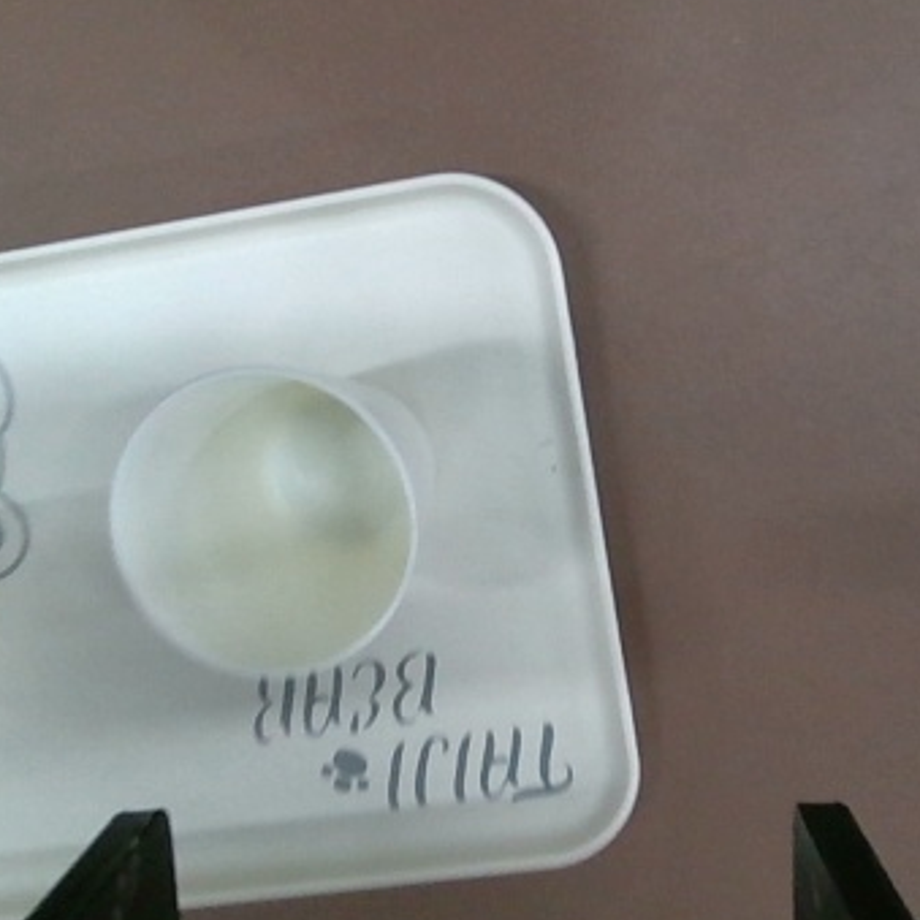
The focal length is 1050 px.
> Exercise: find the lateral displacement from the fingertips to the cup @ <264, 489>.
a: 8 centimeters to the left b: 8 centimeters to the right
a
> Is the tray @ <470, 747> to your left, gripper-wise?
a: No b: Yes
b
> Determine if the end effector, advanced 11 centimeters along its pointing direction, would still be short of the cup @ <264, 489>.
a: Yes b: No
a
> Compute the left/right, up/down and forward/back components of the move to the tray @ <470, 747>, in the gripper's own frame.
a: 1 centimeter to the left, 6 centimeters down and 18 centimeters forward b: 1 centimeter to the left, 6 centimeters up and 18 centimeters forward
a
